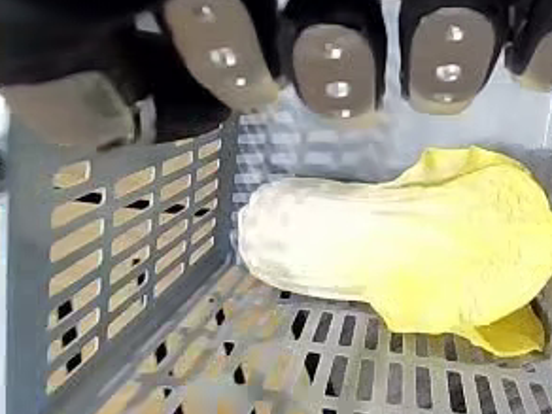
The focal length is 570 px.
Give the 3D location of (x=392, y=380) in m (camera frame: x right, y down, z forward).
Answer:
(0.059, 0.087, 0.296)

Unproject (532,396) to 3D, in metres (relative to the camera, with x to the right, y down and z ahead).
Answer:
(0.124, 0.092, 0.276)

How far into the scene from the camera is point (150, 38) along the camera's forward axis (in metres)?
0.094

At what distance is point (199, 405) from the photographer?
278 millimetres

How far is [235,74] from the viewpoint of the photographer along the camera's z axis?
3.54 inches

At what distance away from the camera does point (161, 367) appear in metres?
0.298

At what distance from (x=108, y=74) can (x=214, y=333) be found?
9.87 inches

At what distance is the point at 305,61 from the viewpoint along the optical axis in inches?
3.29

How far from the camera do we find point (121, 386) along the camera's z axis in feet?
0.930

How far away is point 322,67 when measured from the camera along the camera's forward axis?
8.4 cm

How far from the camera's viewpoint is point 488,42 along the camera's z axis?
0.075m

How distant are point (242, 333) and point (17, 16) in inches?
10.85

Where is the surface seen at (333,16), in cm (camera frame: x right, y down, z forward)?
(0.8, -2.6, 7.6)

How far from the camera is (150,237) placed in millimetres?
301

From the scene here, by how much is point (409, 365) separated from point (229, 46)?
25.3cm
